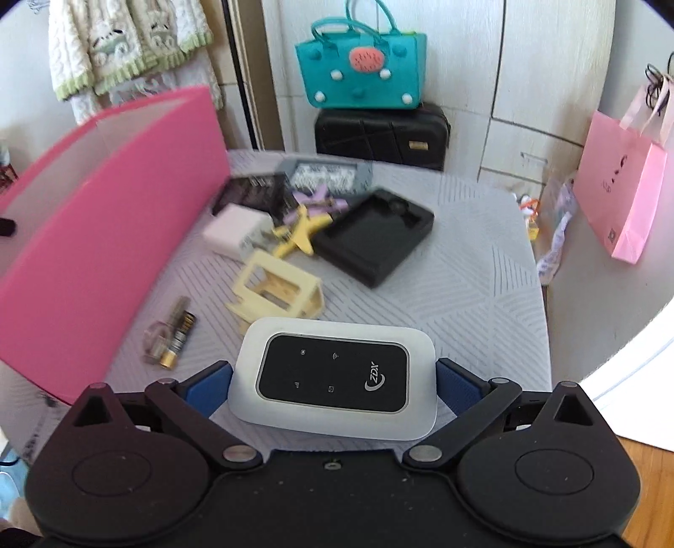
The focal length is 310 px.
What's the depth to point (216, 105)?
[1] 106.4 centimeters
[2] 210.6 centimeters
Answer: [1] 106.4 centimeters
Please determine how far apart the black case @ (381, 135) and the teal felt bag @ (360, 70) are.
[1] 18.4 centimeters
[2] 5.4 centimeters
[3] 9.9 centimeters
[4] 34.0 centimeters
Answer: [1] 18.4 centimeters
How far is point (501, 484) from me, looking through this camera?
[1] 2.8 centimeters
[2] 10.4 centimeters
[3] 4.4 centimeters
[4] 6.7 centimeters
Answer: [3] 4.4 centimeters
what depth is the black case @ (381, 135) at
[1] 24.2 centimeters
[2] 72.9 centimeters
[3] 42.0 centimeters
Answer: [2] 72.9 centimeters
Work out how far point (219, 301) is from point (165, 236).
[1] 18.4 centimeters
[2] 8.9 centimeters
[3] 37.8 centimeters
[4] 4.3 centimeters
Answer: [2] 8.9 centimeters
How much is the distance from point (501, 484) to point (406, 315)?
[1] 25.9 centimeters
[2] 16.6 centimeters
Answer: [2] 16.6 centimeters
